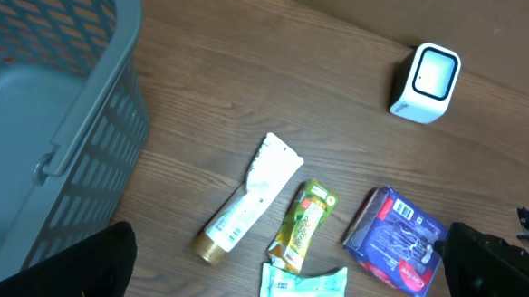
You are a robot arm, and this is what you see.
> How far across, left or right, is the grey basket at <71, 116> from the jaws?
left by 14.2 cm
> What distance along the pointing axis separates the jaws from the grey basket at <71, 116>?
10.9 cm
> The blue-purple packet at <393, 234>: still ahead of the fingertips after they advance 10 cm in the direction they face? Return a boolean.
true
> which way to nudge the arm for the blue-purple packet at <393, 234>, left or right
right
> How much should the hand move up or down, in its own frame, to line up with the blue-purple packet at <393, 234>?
down by 26.0 cm
